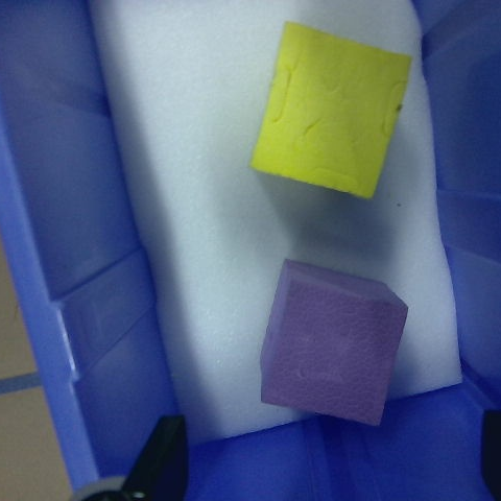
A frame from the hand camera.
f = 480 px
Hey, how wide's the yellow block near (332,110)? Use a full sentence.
The real-world width of the yellow block near (332,110) is close to 5.6 cm.
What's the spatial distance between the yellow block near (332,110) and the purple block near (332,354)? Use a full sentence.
Going straight from the yellow block near (332,110) to the purple block near (332,354) covers 11.2 cm.
